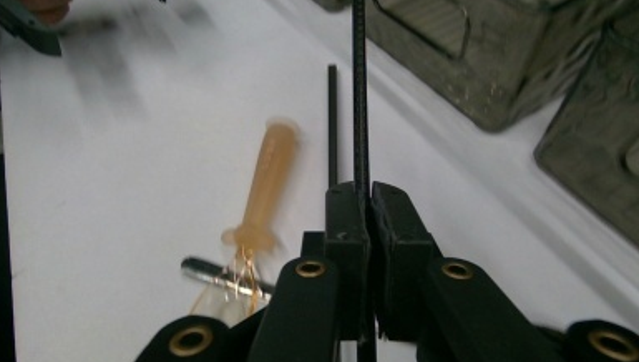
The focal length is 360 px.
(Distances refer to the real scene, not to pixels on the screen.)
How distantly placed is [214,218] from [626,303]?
19.7cm

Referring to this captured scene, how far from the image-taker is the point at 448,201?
0.607ft

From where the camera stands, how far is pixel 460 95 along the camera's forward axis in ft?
0.689

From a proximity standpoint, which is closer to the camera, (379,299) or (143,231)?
(379,299)

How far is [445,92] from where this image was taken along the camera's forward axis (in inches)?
8.67

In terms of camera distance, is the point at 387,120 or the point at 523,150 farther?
the point at 387,120

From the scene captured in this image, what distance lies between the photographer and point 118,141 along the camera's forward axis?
0.811 feet

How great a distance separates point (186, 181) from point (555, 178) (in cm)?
20.4

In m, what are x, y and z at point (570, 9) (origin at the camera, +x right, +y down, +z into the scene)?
(0.106, -0.073, 0.150)

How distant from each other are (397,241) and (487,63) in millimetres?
148

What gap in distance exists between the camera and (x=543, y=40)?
0.158m

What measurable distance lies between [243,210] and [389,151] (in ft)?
0.292

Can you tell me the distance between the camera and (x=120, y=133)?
252 millimetres

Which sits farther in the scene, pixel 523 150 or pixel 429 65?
pixel 429 65

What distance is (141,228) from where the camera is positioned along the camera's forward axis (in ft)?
0.664

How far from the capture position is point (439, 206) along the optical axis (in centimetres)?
18.4

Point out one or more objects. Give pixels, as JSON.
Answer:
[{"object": "black chopstick", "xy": [360, 85]}]

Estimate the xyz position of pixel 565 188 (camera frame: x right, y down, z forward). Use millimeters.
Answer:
(126, 4, 181)
